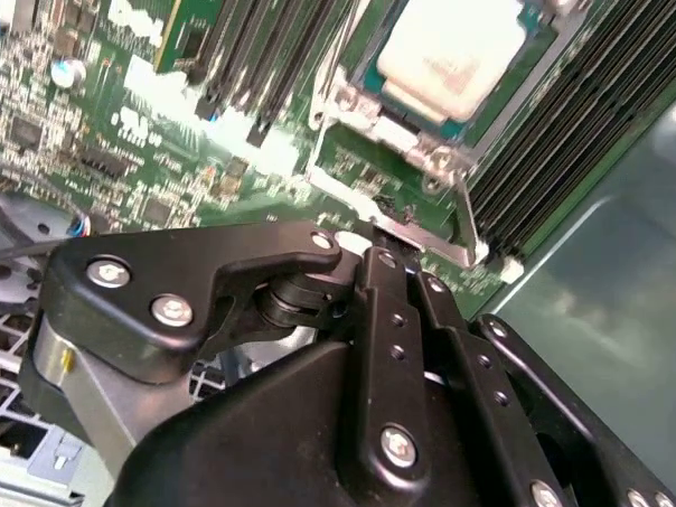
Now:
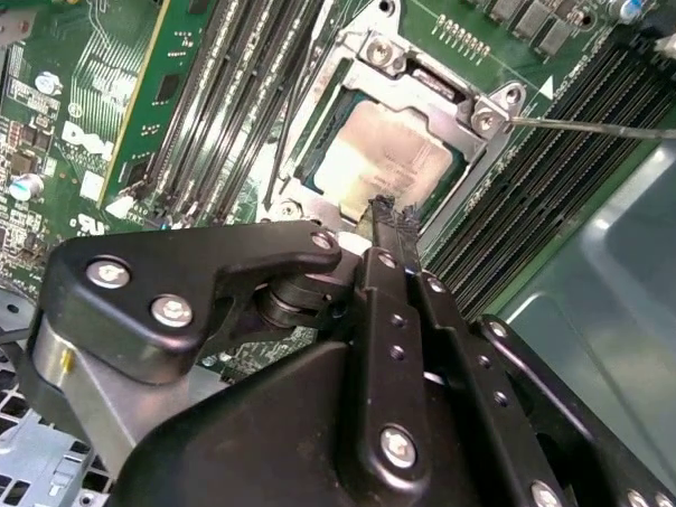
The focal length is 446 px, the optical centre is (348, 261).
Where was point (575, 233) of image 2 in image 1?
[647, 130]
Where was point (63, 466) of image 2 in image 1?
hidden
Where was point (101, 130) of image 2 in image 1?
[151, 5]
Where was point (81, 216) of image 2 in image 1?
[123, 111]
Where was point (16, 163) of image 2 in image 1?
[58, 45]
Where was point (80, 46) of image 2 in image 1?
out of view
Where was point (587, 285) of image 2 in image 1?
[663, 180]
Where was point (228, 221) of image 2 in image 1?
[281, 115]
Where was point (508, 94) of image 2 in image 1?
out of view
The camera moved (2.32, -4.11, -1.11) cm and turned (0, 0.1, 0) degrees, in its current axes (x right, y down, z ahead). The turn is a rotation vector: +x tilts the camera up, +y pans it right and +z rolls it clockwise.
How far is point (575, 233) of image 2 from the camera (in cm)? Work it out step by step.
In image 1: (647, 130)
Lens distortion: small
Without the rotation = (647, 130) rotated by (0, -0.1, 0) degrees = (646, 130)
Disparity in y = 130 - 233 = -103 px
Pixels from centre = 130 - 261 = -131 px
Depth = (focal length * move down - pixels from centre * move ahead) / disparity = (446 * (-4.11) - (-131) * (-1.11)) / (-103) = (-1833.06 - 145.41) / (-103) = -1978.47 / (-103) = 19.2 cm
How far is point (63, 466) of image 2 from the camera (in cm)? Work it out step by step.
In image 1: hidden, so can't triangulate
Depth by eye ~ 22.2 cm
